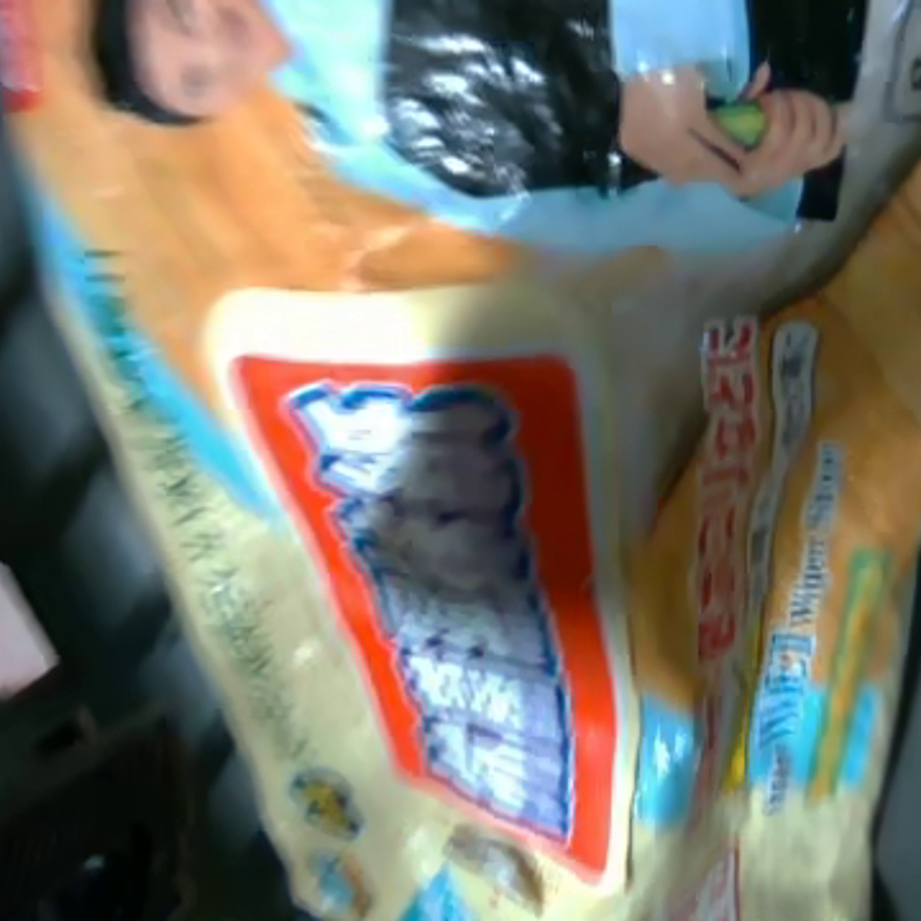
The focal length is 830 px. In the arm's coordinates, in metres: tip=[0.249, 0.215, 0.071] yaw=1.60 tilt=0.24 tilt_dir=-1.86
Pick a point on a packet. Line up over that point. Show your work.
Packet: at (502, 515)
Going straight down, the gripper lands at: (601, 679)
Offset right in the image ≈ -0.011 m
Offset up in the image ≈ 0.024 m
Image right, in the arm's axes = (cos(yaw), sin(yaw)) = (cos(1.60), sin(1.60)) = (-0.029, 1.000)
Image up, in the arm's axes = (-sin(yaw), cos(yaw)) = (-1.000, -0.029)
Move = offset right × image right + offset up × image up = -0.011 × (-0.029, 1.000) + 0.024 × (-1.000, -0.029) = (-0.024, -0.012) m
Goal = tip + move = (0.249, 0.215) + (-0.024, -0.012) = (0.225, 0.203) m
Length of the move = √((-0.024)² + (-0.012)²) = 0.027 m
Lined up to begin with (within 0.02 m)? 0.027 ≥ 0.02, so no
